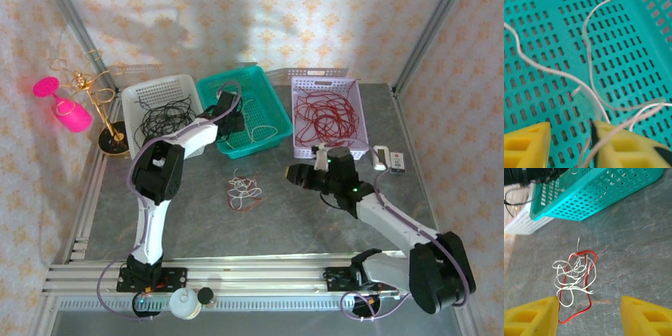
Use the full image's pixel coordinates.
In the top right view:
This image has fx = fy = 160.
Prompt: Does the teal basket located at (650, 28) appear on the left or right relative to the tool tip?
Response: right

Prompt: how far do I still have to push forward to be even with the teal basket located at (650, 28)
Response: approx. 11.7 centimeters

